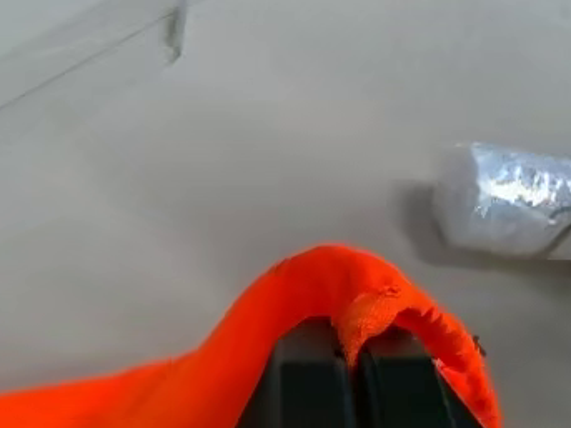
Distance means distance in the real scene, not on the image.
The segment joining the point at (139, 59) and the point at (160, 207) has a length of 88 mm.
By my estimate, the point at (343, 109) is 292 mm from the camera.
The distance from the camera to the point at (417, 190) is 263 mm.
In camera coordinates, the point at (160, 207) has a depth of 240 mm.
